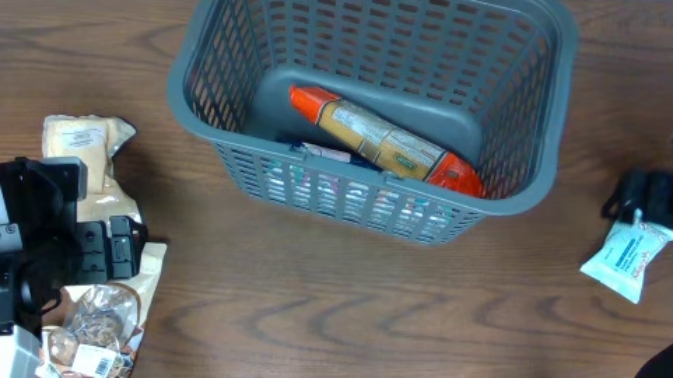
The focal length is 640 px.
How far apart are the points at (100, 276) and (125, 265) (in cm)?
2.9
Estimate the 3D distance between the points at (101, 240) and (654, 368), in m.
0.505
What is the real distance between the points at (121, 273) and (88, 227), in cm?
6.1
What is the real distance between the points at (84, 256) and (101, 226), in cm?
3.7
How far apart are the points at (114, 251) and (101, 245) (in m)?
0.023
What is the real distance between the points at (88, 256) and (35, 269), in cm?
14.7
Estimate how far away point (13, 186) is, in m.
0.532
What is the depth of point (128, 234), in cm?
66.5
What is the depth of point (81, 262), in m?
0.641
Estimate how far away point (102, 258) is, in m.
0.643
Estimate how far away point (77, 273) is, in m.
0.646
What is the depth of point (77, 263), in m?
0.629
